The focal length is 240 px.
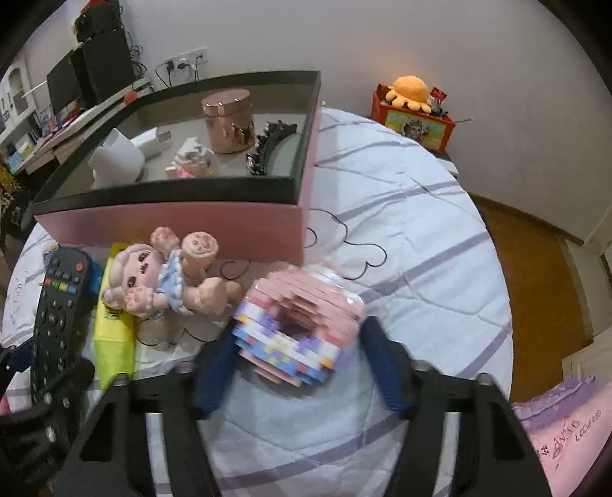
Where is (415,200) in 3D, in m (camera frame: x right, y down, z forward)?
(0.088, -0.047, 0.163)

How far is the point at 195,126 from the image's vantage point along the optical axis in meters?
0.243

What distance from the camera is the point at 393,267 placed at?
0.434ft

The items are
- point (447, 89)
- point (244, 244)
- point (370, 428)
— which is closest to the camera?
point (370, 428)

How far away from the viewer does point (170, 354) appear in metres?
0.106

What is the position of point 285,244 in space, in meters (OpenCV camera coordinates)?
(-0.008, -0.009, 0.121)

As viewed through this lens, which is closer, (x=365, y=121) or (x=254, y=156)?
(x=254, y=156)

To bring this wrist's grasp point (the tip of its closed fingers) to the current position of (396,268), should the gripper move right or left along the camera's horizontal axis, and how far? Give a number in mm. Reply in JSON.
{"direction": "right", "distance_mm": 55}

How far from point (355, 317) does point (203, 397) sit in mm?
68

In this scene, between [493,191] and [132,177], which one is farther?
[493,191]

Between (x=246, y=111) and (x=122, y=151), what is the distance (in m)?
0.117

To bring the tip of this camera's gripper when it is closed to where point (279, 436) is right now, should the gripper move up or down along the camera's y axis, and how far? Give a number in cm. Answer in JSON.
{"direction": "down", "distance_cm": 4.2}

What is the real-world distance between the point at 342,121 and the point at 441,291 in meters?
0.220

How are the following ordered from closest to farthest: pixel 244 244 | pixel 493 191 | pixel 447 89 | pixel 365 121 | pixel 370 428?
pixel 370 428 → pixel 244 244 → pixel 365 121 → pixel 447 89 → pixel 493 191

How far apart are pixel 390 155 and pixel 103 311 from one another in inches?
10.15

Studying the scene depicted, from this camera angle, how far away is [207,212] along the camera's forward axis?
0.347 feet

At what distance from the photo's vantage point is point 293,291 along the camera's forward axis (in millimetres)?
101

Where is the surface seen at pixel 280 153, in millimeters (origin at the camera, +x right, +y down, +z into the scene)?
(-19, -96, 195)

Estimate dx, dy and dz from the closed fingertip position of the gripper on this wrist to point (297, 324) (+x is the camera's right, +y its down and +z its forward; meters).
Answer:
(-0.003, -0.007, -0.020)

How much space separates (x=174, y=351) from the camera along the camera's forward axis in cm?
10.7

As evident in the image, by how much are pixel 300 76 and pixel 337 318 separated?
27.5 cm

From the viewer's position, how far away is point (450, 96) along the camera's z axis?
28.60 inches

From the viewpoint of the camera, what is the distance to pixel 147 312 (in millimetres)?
87

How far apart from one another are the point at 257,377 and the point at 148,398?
0.175 ft

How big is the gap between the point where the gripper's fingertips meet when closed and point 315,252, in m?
0.043

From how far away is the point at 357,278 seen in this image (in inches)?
5.07
